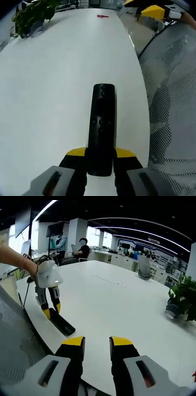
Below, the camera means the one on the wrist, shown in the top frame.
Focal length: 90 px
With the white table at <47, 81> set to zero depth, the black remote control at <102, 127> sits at -2 inches.
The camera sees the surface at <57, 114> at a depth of 6 inches.
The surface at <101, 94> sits 5 inches from the camera.
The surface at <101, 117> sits 5 inches from the camera.
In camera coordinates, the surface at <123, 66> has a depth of 8 inches.
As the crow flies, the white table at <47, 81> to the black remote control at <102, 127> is 6 inches.
